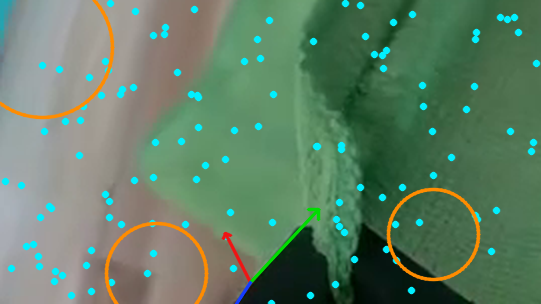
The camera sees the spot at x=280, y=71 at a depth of 0.232 metres.
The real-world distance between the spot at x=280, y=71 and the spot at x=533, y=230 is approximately 0.105 metres.
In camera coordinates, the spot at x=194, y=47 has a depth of 0.261 metres.
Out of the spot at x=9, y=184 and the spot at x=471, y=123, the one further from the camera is the spot at x=9, y=184.
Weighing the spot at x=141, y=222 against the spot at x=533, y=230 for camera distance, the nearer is the spot at x=533, y=230.
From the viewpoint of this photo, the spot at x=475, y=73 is 0.177 metres away.
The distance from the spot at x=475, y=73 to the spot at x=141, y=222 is 0.137 metres.
